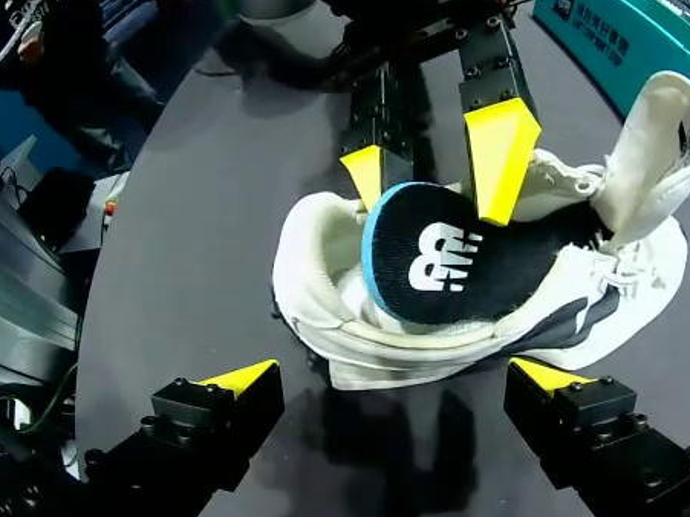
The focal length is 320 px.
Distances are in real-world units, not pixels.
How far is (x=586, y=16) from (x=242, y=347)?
0.573 meters

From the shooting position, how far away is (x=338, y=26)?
41.8cm

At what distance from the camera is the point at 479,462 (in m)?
0.157

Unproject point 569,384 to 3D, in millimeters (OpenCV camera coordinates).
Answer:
(60, 36, 68)

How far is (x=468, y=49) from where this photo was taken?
0.099 m

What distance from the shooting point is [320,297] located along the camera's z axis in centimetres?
11.5

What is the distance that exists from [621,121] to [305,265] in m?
0.418

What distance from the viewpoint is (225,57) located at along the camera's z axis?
1.378 feet

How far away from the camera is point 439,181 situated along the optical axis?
0.828 ft

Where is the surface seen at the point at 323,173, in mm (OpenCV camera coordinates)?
(-19, -72, 271)

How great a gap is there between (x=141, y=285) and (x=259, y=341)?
0.435 ft

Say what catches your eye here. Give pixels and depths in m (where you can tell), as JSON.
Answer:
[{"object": "white logo", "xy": [441, 257], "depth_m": 0.117}, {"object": "raised tongue", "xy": [658, 150]}]

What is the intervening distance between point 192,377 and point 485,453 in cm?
20.4

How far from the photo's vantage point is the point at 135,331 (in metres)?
0.230

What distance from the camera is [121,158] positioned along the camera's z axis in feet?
3.199

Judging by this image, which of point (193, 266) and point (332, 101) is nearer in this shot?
point (193, 266)

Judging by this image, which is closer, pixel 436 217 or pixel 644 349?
pixel 436 217

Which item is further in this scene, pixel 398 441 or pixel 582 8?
pixel 582 8
